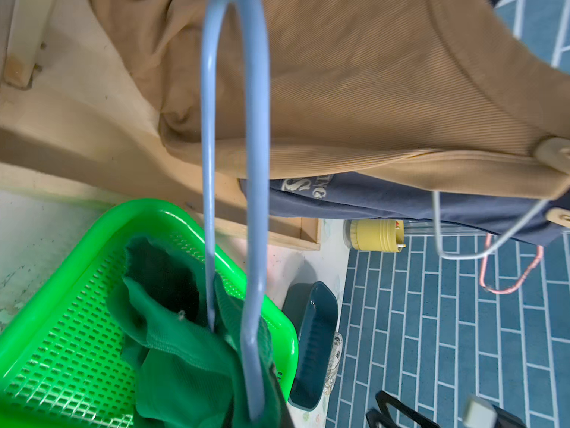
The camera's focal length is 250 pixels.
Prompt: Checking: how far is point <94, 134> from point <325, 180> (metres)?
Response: About 0.293 m, straight-line.

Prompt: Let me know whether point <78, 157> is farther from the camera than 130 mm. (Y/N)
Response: Y.

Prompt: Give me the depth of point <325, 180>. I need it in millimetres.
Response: About 366 mm from the camera.

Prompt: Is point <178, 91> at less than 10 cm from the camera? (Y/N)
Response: N.

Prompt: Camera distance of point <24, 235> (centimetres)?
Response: The depth is 21.6 cm.

